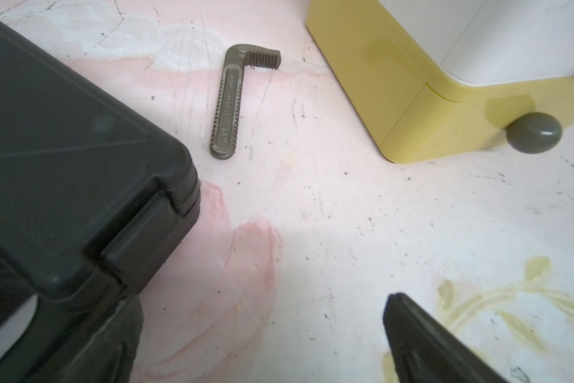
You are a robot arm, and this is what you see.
Question: Teleop check — nudging the hand 0.27 metres forward, would it still be short of the grey wrench at (243, 55)?
Answer: no

Question: From the jaws, how far left or right is the grey wrench at (243, 55)?
Answer: left: 0.018 metres

Question: Up or down in my own frame, to aim at the grey wrench at (243, 55)?
Answer: up

